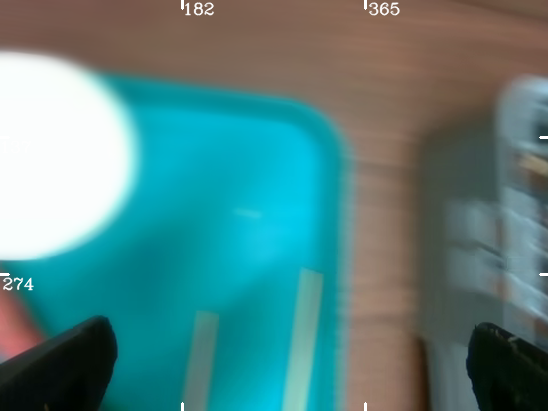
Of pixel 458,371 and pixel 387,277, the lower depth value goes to pixel 458,371.
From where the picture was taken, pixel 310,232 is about twenty-nine centimetres away.
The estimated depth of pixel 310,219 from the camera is twenty-nine centimetres.
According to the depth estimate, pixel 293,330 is twenty-eight centimetres from the camera.
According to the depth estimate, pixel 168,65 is twenty-nine centimetres from the camera.
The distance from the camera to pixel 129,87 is twenty-seven centimetres.
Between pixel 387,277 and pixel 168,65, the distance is twenty-four centimetres.
